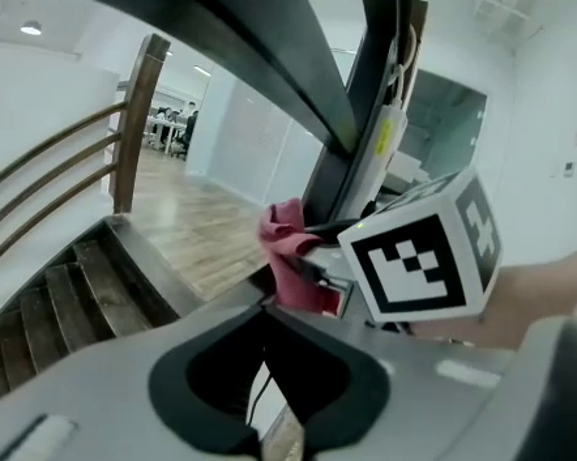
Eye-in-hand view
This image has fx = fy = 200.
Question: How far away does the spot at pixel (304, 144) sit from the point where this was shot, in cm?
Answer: 225.4 centimeters

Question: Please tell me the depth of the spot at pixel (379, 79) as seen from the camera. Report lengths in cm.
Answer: 19.0 centimeters

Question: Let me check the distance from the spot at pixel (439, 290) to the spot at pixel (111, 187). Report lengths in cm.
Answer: 154.5 centimeters

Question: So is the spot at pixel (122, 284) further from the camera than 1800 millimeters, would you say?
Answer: No

